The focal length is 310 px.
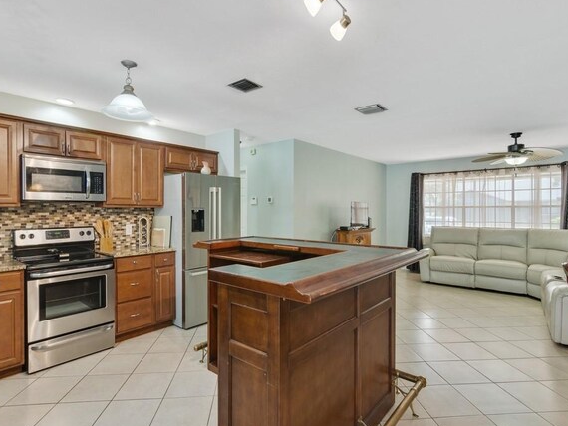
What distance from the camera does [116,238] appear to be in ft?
12.2

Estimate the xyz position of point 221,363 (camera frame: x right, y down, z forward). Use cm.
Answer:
(-28, 67, 140)

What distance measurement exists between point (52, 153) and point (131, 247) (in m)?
1.32

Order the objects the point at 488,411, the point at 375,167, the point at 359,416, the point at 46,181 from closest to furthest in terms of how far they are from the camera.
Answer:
1. the point at 359,416
2. the point at 488,411
3. the point at 46,181
4. the point at 375,167

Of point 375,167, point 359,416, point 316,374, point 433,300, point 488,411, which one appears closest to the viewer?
point 316,374

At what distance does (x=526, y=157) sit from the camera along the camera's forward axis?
14.0ft

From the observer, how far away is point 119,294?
324cm

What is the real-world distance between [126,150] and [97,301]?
5.36ft

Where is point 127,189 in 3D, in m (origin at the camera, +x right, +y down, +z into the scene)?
(-1.78, -0.27, 3.53)

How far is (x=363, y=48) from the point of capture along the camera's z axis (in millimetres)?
2143

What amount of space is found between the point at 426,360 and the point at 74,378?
304cm

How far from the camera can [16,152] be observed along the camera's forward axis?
2787mm

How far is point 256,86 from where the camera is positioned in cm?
279

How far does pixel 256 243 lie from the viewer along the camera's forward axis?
7.85ft

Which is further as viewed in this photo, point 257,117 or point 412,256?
point 257,117

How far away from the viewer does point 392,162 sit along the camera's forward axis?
7.28 m

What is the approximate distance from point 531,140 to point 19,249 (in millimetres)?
6797

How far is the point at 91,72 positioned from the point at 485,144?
18.3 feet

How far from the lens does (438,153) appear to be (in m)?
6.09

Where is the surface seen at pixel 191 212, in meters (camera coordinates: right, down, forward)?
(-1.08, -0.01, 3.66)

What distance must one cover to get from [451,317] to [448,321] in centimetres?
23

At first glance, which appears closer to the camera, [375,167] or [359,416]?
[359,416]

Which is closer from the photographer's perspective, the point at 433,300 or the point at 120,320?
the point at 120,320
